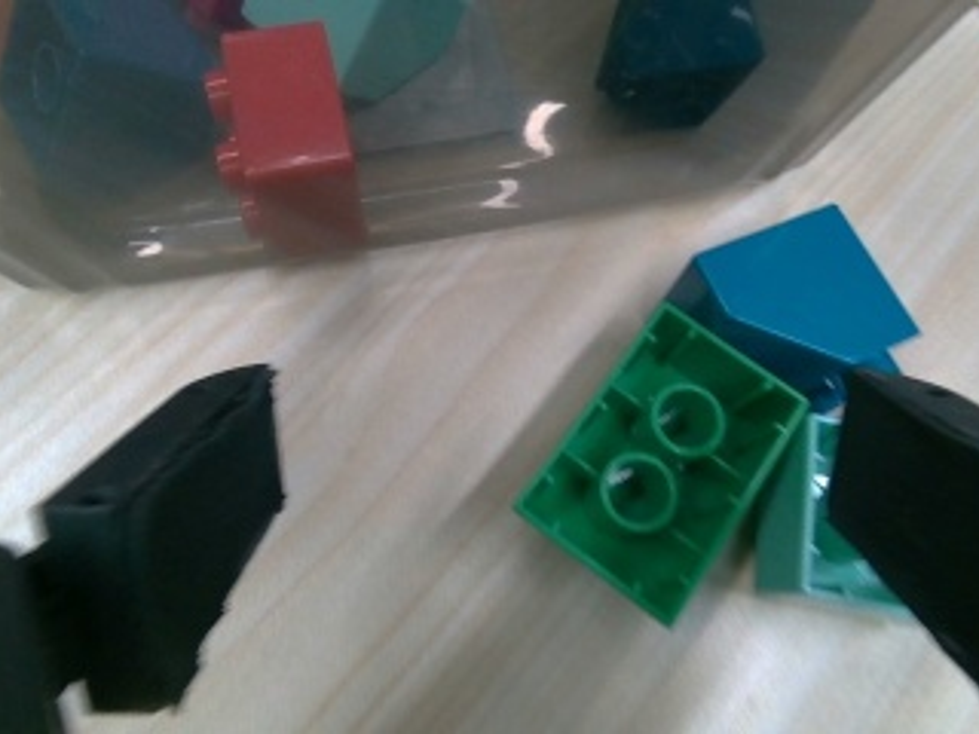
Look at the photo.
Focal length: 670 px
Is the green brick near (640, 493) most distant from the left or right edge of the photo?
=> Left.
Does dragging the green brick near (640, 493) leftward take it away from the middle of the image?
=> No.
